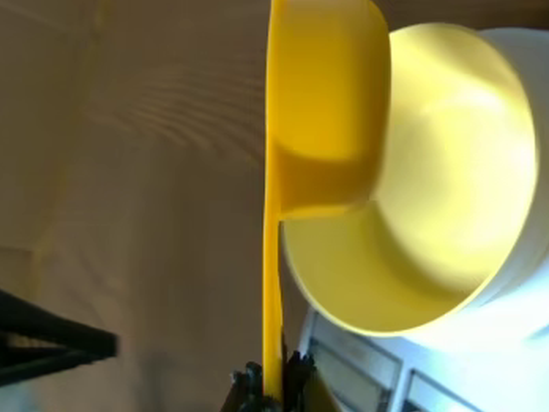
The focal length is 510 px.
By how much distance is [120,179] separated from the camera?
650 mm

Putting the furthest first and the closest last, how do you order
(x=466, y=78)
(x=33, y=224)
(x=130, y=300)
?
1. (x=33, y=224)
2. (x=130, y=300)
3. (x=466, y=78)

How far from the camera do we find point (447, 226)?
229mm

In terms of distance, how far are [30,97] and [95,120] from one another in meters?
0.147

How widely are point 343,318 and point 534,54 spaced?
129mm

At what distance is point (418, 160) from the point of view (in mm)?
244

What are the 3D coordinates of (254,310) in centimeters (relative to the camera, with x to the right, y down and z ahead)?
(-1.5, 7.8, 38.2)

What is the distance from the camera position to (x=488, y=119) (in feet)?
0.701

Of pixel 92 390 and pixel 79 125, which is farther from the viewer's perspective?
pixel 79 125

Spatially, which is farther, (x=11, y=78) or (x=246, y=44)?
(x=11, y=78)

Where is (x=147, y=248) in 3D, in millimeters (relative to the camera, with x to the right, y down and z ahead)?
(-138, 46, 552)

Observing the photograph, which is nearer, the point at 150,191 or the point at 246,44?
the point at 246,44

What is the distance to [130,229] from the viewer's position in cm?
59.6

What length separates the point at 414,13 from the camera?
0.316 meters

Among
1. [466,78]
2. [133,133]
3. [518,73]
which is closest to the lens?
[518,73]

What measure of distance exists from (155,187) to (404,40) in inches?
15.92

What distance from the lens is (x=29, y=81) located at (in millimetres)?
829

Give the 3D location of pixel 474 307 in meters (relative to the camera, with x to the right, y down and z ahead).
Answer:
(0.065, 0.033, 0.167)

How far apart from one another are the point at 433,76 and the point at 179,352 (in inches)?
13.49

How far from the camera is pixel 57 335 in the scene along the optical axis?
26.4 cm

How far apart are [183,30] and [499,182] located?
0.459m

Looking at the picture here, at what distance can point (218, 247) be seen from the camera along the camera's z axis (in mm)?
439

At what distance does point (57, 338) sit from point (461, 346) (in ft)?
0.659
